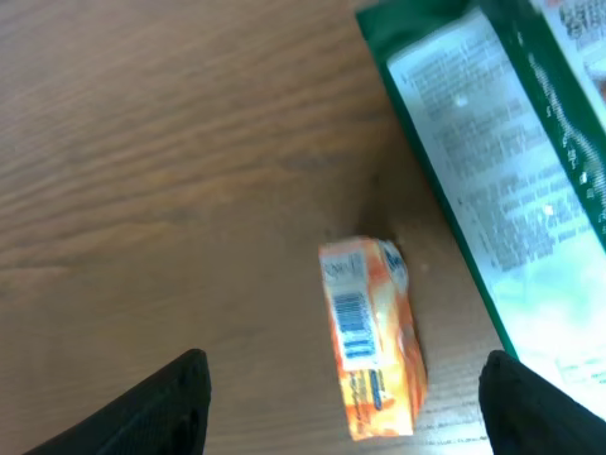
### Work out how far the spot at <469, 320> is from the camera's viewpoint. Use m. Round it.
0.19

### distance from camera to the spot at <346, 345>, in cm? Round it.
15

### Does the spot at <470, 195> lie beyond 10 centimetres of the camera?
yes

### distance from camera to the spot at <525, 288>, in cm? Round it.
17

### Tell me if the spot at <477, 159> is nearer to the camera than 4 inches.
no

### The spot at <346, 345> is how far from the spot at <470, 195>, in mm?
90

